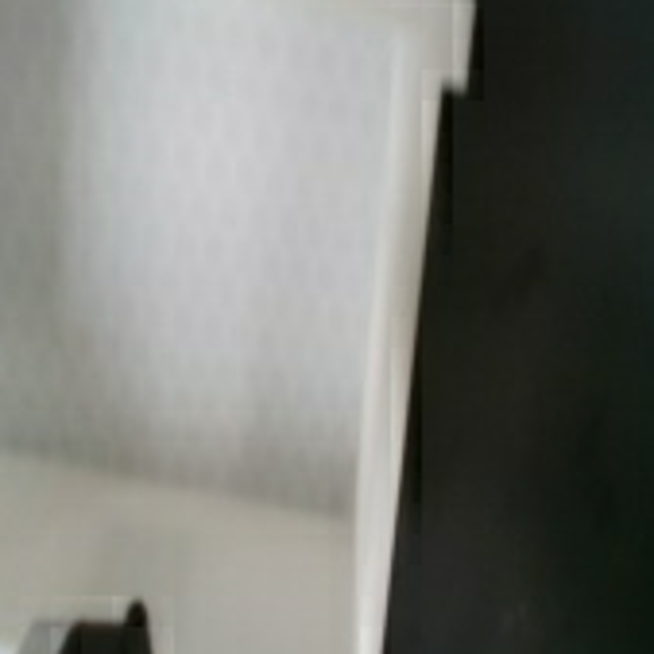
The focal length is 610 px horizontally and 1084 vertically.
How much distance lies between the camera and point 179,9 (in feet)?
0.456

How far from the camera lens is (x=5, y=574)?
136mm

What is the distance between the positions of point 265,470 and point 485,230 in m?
0.066

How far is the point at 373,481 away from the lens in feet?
0.480

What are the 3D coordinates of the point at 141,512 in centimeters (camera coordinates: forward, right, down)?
(15.4, -4.6, 2.6)

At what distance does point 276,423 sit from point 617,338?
88 millimetres

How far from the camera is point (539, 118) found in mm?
141

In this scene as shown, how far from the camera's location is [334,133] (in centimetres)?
14.3

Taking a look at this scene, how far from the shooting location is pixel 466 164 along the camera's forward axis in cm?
14.4

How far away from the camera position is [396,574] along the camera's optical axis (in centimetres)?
16.8

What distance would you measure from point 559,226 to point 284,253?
67 millimetres

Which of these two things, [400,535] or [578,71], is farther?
[400,535]

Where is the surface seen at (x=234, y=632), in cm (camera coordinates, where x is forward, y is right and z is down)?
(13.4, -2.0, 3.7)

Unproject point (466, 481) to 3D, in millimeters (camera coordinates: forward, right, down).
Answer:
(161, 37, 23)

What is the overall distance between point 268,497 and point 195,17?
7.0cm

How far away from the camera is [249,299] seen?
152 mm

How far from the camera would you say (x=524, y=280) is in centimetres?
14.9

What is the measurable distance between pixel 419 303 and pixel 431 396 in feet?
0.048
